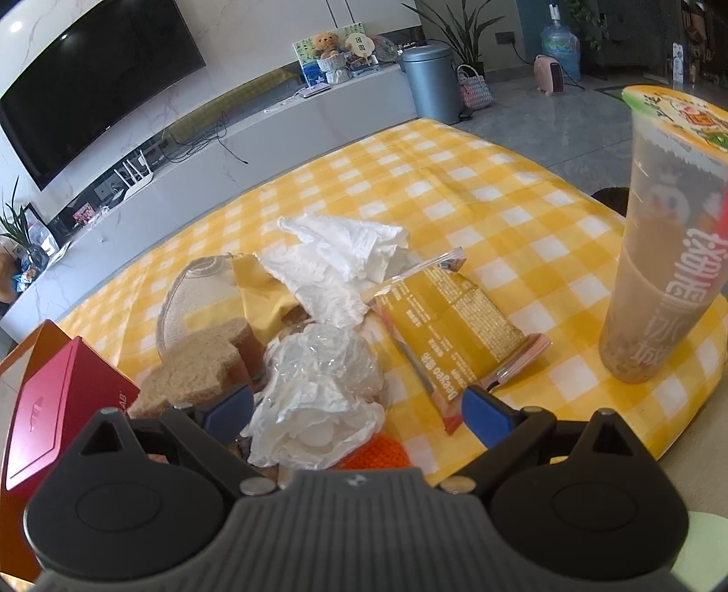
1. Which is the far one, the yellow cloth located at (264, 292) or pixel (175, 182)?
Pixel (175, 182) is further.
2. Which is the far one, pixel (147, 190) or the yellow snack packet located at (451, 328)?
Pixel (147, 190) is further.
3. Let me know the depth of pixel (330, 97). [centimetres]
Around 131.8 cm.
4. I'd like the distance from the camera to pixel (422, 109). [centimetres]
Close to 137.3 cm.
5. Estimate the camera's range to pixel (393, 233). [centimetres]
26.8 cm.
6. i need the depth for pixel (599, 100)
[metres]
That's 1.261 m.
